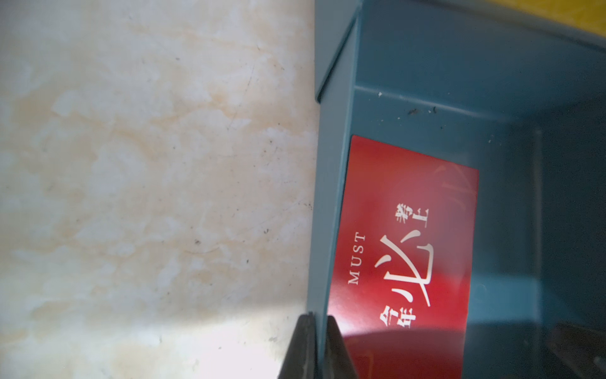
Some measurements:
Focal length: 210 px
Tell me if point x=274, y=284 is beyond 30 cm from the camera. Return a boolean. false
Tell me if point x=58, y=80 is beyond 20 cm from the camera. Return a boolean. false
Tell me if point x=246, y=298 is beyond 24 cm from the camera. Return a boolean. false
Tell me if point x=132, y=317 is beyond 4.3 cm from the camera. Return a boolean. true
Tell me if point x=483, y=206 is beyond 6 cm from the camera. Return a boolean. true
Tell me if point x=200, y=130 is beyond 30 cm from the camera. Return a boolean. false
